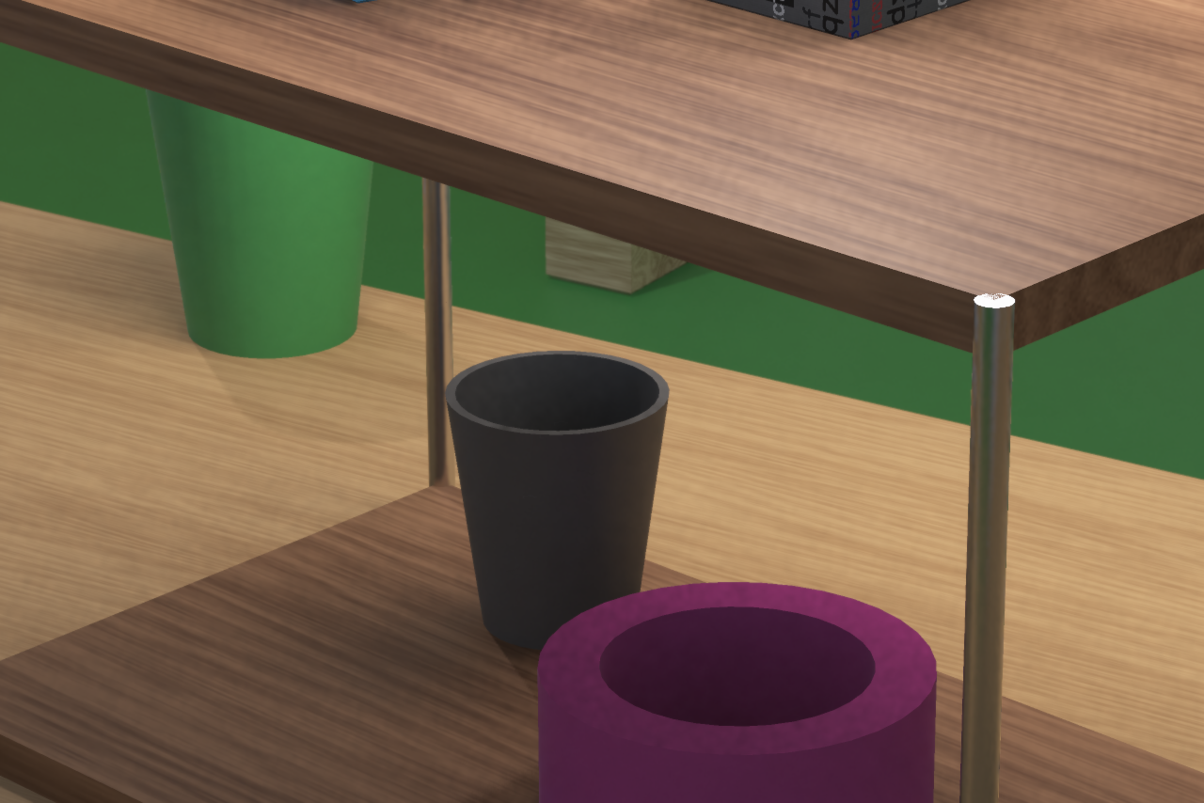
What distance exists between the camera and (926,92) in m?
1.085

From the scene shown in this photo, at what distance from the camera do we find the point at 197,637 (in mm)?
1327

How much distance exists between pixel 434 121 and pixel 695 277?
2.483 m

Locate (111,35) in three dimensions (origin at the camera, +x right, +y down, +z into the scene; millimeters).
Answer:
(-128, -96, 1140)

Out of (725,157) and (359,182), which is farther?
(359,182)

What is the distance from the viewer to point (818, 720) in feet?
3.822

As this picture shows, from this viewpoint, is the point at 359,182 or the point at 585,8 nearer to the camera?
the point at 585,8

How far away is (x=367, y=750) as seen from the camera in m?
1.256

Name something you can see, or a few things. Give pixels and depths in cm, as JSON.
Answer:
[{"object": "cup", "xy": [556, 482], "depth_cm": 128.8}]

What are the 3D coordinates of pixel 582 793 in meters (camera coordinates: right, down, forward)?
(-0.005, 0.106, 1.173)

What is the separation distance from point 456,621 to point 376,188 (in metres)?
2.433

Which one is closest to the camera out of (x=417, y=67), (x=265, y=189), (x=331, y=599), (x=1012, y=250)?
(x=1012, y=250)

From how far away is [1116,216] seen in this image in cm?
100.0

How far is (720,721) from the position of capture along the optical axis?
1246 mm

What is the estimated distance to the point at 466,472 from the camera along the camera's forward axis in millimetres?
1305

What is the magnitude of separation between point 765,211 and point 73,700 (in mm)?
368

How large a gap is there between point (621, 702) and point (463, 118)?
18.9 centimetres

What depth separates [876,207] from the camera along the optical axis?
3.302 ft
